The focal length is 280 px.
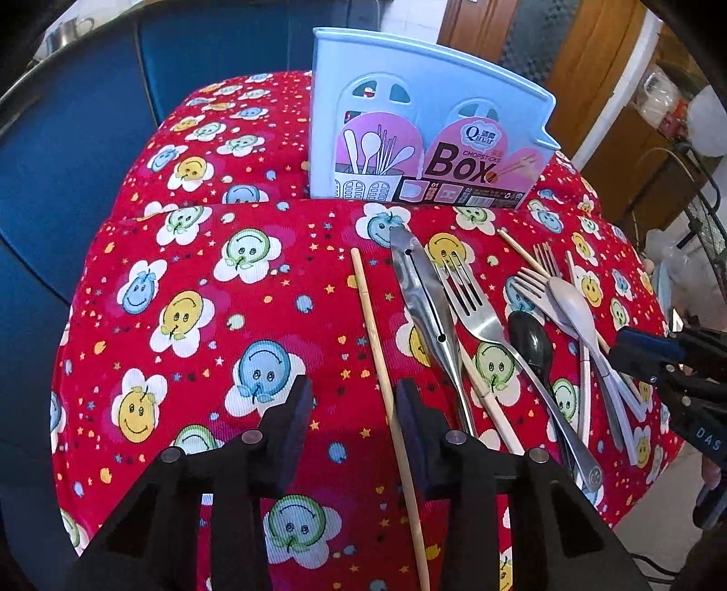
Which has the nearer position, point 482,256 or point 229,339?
point 229,339

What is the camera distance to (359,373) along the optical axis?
0.428 feet

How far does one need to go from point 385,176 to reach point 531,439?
0.588 ft

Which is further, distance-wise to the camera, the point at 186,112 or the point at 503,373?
the point at 186,112

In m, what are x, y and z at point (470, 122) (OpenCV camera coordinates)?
(0.067, -0.112, 0.128)

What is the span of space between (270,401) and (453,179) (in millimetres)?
176

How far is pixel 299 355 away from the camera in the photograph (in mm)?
130

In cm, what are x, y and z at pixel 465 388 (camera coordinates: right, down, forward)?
(5.4, 3.9, 13.0)

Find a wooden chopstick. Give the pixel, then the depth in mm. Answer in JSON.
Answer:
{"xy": [377, 346], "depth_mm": 134}

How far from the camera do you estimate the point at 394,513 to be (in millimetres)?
102

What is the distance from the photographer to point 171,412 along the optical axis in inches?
4.29

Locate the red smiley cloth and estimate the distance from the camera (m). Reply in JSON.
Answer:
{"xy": [182, 282], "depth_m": 0.140}

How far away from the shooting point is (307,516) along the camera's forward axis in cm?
9.8

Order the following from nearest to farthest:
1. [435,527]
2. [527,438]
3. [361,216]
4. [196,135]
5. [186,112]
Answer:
1. [435,527]
2. [527,438]
3. [361,216]
4. [196,135]
5. [186,112]

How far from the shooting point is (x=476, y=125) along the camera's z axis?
13.1 centimetres

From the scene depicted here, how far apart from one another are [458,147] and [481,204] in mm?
67

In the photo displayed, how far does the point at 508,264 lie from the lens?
172 mm

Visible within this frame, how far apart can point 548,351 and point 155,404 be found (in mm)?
218

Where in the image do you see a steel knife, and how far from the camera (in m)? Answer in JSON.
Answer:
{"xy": [423, 300], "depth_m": 0.146}

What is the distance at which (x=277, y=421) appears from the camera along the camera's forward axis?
9.0 centimetres
